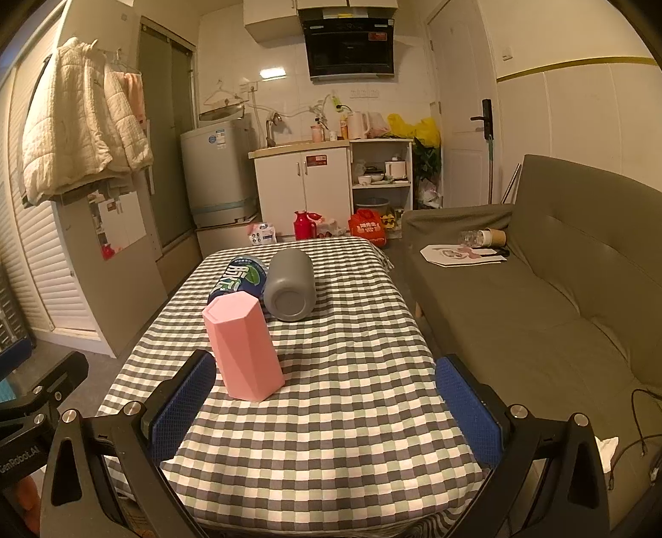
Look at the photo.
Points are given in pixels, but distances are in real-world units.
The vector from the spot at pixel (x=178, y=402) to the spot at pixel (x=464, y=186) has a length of two hundred three centimetres.
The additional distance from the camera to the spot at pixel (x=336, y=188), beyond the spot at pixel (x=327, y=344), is one hundred sixty-two centimetres.
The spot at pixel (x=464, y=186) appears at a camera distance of one hundred sixty-nine centimetres.
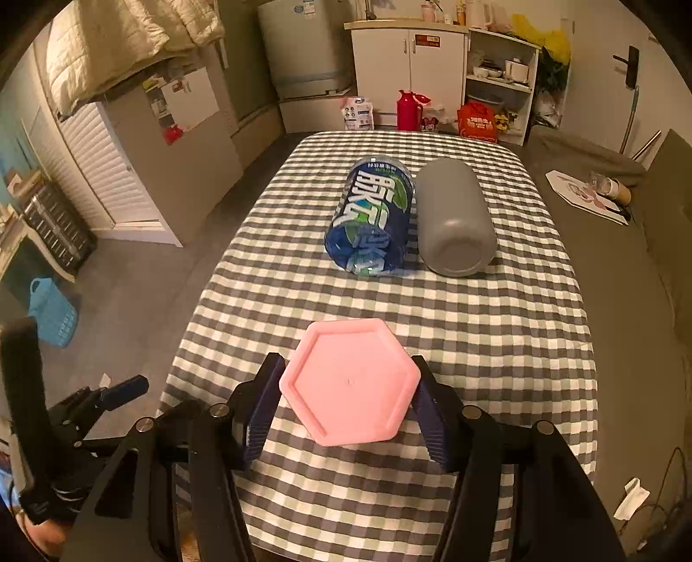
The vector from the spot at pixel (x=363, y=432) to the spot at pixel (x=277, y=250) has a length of twenty-three centimetres.
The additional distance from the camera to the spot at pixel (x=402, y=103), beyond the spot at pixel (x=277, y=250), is eighty-nine centimetres.
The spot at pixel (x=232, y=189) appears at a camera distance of one hundred thirty-four centimetres.
